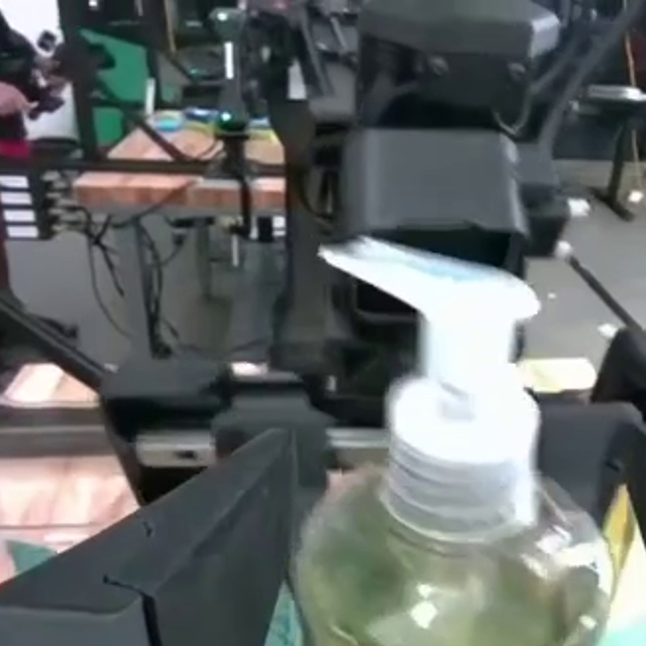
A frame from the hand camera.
gripper translation to the bottle near <453, 569>: Left 0.4 cm, down 1.9 cm and back 0.5 cm
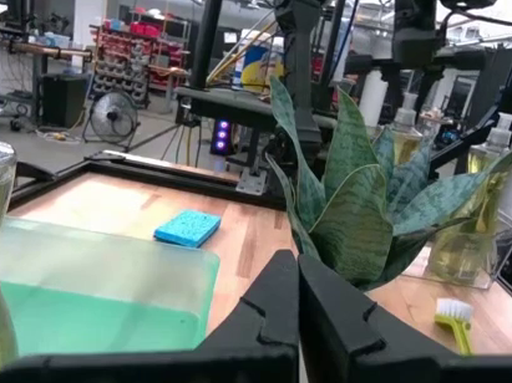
gripper translation to the yellow brush: Right 20.6 cm, down 22.5 cm and forward 29.3 cm
